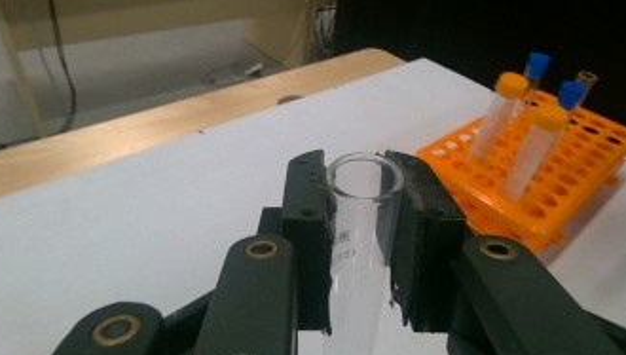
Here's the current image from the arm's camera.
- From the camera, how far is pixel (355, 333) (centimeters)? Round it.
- roughly 10cm
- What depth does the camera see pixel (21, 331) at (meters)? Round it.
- roughly 0.25m
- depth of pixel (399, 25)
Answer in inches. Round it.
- roughly 57in
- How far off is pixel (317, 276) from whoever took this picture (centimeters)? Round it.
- roughly 8cm
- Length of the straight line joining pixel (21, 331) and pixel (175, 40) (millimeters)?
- roughly 2129mm
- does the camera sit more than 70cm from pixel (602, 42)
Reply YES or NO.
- YES
